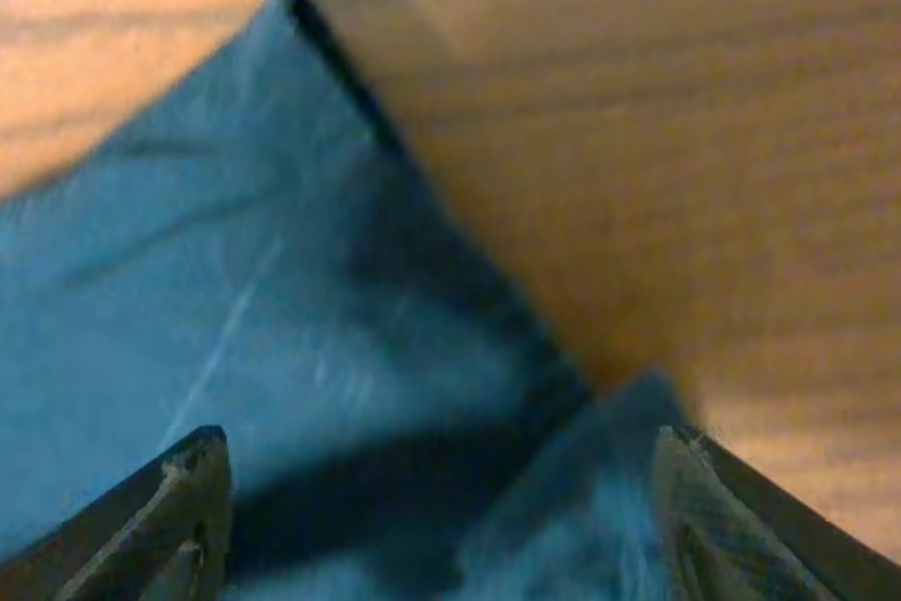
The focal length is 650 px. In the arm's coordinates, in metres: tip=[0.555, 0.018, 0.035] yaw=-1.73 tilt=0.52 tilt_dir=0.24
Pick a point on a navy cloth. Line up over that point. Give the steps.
Navy cloth: pixel (237, 283)
Where the gripper would land: (479, 416)
Offset right in the image ≈ -0.056 m
Offset up in the image ≈ 0.027 m
Image right, in the arm's axes = (cos(yaw), sin(yaw)) = (cos(-1.73), sin(-1.73)) = (-0.159, -0.987)
Image up, in the arm's axes = (-sin(yaw), cos(yaw)) = (0.987, -0.159)
Move = offset right × image right + offset up × image up = -0.056 × (-0.159, -0.987) + 0.027 × (0.987, -0.159) = (0.036, 0.051) m
Goal = tip + move = (0.555, 0.018) + (0.036, 0.051) = (0.591, 0.069) m
Length of the move = √(0.036² + 0.051²) = 0.062 m
Lined up before moving (within 0.02 m)? 0.062 ≥ 0.02, so no
